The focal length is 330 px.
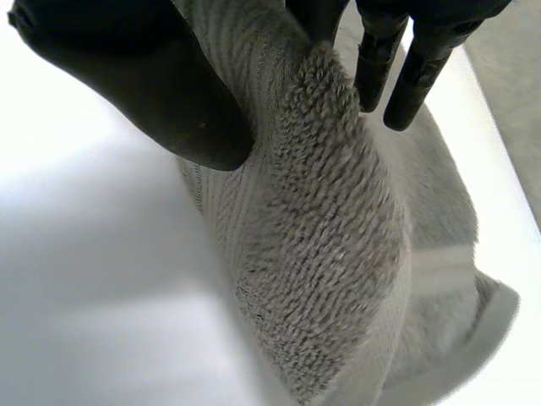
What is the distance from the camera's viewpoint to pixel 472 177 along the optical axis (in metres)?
0.505

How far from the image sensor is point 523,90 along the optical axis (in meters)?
0.592

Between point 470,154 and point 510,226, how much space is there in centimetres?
12.5

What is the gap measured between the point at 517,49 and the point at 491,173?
261 millimetres

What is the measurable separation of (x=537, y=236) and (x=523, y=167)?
12.3cm

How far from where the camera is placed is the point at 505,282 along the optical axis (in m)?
0.453

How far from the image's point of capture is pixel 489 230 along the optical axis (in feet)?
1.567

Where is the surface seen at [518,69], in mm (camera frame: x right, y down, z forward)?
(458, -238, 602)

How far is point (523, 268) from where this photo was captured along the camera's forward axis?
1.589 feet

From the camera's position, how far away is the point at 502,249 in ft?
1.564

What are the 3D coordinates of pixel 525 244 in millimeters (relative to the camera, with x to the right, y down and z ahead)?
(400, 68, 512)

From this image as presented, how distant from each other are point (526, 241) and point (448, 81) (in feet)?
0.949

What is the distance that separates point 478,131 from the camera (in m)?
0.569

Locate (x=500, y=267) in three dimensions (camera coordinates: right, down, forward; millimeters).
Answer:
(325, 94, 460)

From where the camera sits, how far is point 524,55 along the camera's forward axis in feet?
1.958

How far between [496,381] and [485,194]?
0.860 ft

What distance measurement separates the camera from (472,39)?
672 millimetres
